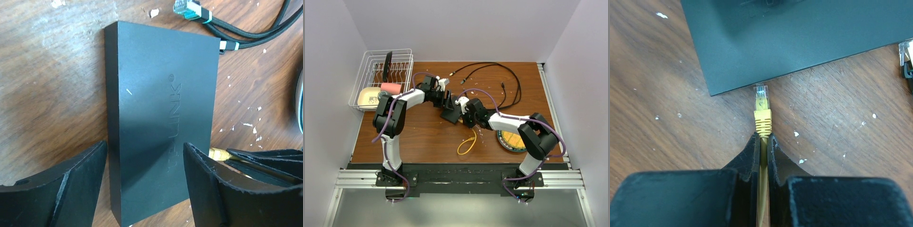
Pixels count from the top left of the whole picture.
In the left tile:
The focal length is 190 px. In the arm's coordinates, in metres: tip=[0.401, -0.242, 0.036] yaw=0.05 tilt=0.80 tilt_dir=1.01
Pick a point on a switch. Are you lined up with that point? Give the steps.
Switch: at (161, 108)
Where the gripper would land if lowered straight down: (144, 145)
Gap right in the picture ≈ 0.011 m
Gap up in the picture ≈ 0.029 m
Picture right, in the arm's axes = (cos(yaw), sin(yaw)) = (cos(0.05), sin(0.05)) = (0.999, 0.050)
Picture up, in the arm's axes = (-sin(yaw), cos(yaw)) = (-0.050, 0.999)
Move = gap right · picture right + gap up · picture up = 0.011 · (0.999, 0.050) + 0.029 · (-0.050, 0.999) = (0.010, 0.030) m
Target = tip + move = (0.401, -0.242) + (0.010, 0.030) = (0.411, -0.212) m
Distance to move = √(0.010² + 0.030²) = 0.032 m
Lined up (within 0.02 m)? 0.032 ≥ 0.02, so no
